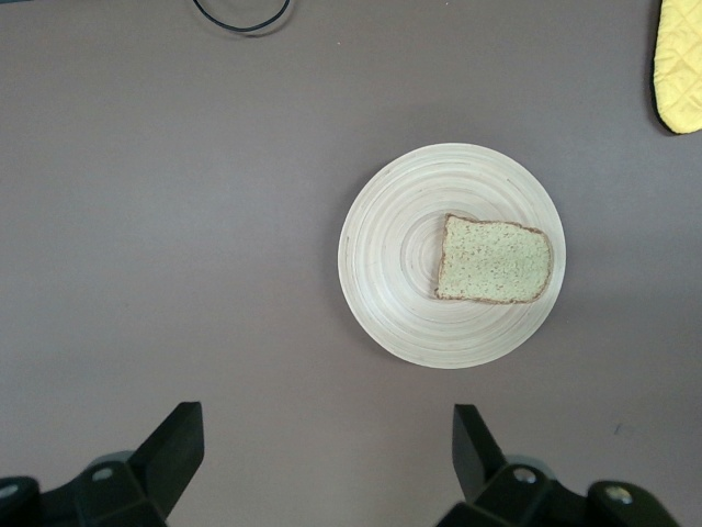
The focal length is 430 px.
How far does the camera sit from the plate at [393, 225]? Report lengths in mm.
Depth: 591mm.

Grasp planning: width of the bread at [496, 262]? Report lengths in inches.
Maybe 5.7in.

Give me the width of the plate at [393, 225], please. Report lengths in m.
I'd say 0.304m.

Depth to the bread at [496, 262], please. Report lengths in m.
About 0.572m from the camera.

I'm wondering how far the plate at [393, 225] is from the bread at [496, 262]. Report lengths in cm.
I'd say 14.8cm.

